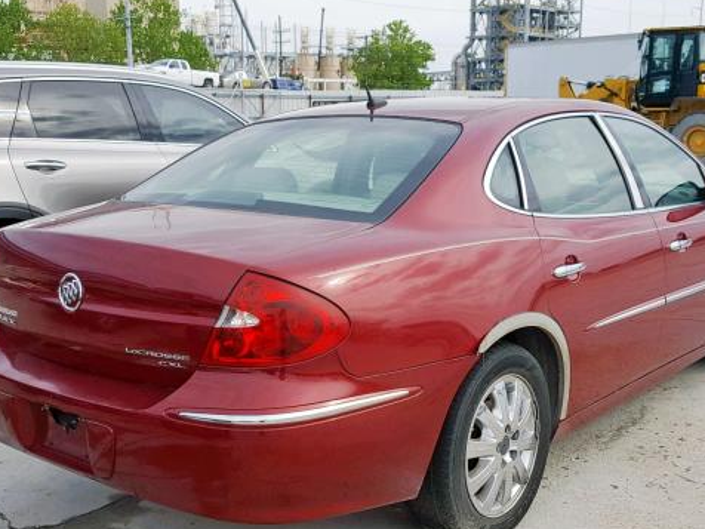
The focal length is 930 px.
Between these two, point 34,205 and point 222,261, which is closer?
point 222,261

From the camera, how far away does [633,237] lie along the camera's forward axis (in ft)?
12.4

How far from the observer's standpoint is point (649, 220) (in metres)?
3.95

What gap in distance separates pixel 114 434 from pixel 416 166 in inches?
52.7

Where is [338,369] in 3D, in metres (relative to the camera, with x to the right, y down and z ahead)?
(-0.04, 0.29, 2.53)

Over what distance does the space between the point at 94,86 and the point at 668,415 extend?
412cm

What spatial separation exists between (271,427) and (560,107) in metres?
2.09

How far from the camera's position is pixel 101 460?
2.66m

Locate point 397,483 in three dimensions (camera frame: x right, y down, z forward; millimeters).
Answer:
(134, 652, 2751)

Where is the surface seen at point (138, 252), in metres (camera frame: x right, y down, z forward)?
(-0.62, -0.03, 2.68)

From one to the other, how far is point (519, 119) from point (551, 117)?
25 cm

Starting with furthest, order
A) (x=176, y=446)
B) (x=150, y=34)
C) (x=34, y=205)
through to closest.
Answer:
(x=150, y=34) > (x=34, y=205) > (x=176, y=446)

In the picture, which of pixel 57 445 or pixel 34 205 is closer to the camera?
pixel 57 445

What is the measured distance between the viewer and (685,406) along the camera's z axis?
15.0 feet

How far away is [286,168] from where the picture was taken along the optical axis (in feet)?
11.5

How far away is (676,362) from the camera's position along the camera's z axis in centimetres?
424

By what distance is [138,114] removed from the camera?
20.8ft

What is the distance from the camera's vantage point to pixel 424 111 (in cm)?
366

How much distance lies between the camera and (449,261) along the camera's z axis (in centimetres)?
288

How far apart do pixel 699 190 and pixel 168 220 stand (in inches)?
107

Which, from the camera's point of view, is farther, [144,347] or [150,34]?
[150,34]

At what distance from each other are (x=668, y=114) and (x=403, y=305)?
18.7m

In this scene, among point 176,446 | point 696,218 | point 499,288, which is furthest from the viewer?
point 696,218
